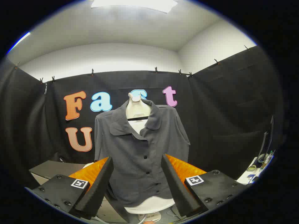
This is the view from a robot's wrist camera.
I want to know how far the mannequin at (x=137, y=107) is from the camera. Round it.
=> Depth: 19 in.
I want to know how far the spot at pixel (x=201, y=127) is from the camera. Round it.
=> Depth: 51 in.
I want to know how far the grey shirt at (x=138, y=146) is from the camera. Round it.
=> Depth: 16 in.
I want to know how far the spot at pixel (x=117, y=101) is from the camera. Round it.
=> Depth: 44 in.
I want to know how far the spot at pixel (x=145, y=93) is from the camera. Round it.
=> Depth: 48 in.
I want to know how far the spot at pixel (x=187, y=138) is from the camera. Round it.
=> Depth: 18 in.
